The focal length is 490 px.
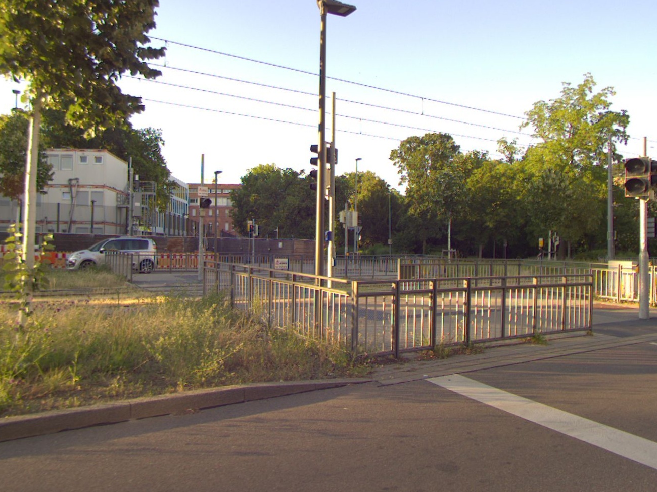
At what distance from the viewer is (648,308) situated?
1129cm

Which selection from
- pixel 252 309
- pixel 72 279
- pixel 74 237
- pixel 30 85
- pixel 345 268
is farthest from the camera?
pixel 74 237

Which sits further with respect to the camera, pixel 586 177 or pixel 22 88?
pixel 586 177

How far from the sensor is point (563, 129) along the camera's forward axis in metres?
61.2

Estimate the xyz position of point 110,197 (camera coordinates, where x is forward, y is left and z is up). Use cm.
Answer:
(3998, 1832, 392)

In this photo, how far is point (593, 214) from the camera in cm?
5612

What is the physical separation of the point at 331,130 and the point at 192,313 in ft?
17.6

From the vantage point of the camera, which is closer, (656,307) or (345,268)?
(656,307)

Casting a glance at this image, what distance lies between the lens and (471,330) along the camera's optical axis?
8.04 meters

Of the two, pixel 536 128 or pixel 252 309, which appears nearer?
pixel 252 309

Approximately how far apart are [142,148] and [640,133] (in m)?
60.0

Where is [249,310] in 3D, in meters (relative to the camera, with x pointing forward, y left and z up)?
(8.00, 1.30, -1.01)

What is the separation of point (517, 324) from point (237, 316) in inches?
189

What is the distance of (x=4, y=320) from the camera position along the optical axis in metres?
6.96

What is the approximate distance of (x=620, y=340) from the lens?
7.70 meters

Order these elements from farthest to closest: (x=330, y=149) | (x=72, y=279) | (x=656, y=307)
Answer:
(x=72, y=279)
(x=656, y=307)
(x=330, y=149)

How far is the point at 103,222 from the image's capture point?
38.2m

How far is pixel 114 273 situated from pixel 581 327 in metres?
14.2

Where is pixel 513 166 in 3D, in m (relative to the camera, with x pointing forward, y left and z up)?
(66.53, -23.83, 9.95)

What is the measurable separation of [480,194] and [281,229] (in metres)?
24.1

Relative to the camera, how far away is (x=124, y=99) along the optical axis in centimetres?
573

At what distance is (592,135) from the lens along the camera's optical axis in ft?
207

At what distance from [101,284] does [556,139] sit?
186ft
